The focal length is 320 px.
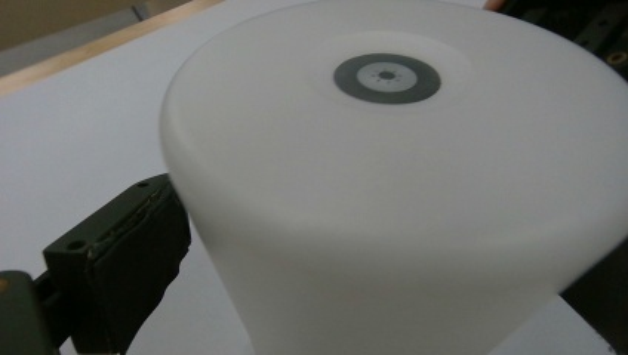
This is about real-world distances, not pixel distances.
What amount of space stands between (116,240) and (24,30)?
5.496 ft

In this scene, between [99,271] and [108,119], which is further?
[108,119]

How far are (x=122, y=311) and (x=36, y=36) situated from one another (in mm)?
1704

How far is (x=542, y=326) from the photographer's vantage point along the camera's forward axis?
0.143 metres

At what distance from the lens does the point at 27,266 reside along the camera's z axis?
17.0 cm

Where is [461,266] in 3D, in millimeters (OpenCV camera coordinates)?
(21, 13, 46)

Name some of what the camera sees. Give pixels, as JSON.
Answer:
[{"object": "cup", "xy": [399, 193]}]

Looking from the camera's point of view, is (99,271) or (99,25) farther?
(99,25)

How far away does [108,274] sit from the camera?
0.214ft

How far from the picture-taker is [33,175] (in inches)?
8.55

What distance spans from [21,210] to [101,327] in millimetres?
188

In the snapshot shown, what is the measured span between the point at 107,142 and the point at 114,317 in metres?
0.212

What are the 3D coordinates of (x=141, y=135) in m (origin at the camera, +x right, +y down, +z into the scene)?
(-0.132, -0.033, 0.244)

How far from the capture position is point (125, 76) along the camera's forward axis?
0.307 metres

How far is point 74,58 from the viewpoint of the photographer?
38.0 cm

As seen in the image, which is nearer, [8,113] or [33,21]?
[8,113]

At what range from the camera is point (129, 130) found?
24.8cm

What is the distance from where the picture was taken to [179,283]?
6.42 inches
